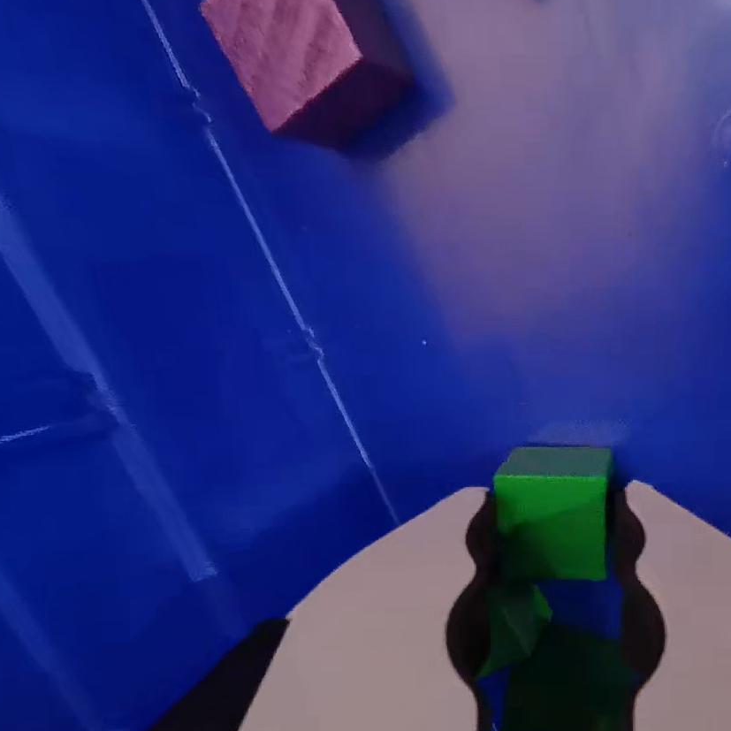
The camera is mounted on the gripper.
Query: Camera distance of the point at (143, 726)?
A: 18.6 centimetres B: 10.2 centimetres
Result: B
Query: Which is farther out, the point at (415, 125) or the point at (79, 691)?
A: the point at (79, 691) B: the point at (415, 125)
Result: B
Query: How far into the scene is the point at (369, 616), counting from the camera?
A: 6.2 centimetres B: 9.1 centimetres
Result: B
